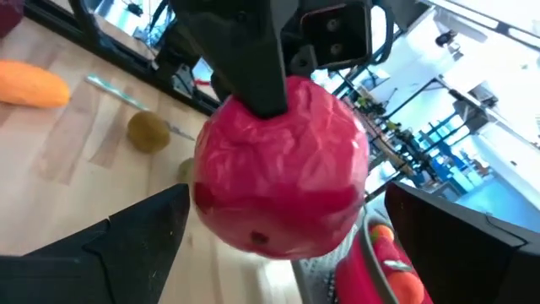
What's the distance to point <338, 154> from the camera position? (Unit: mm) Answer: About 99 millimeters from the camera.
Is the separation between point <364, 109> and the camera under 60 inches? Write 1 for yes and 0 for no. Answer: 0
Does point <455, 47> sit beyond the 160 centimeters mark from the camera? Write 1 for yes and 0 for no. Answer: 1
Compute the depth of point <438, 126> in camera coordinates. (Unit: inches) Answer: That's 151.2 inches.
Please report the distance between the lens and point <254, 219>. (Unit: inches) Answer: Roughly 3.9 inches from the viewpoint.
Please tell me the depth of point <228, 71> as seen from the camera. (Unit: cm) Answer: Depth: 11.3 centimeters.
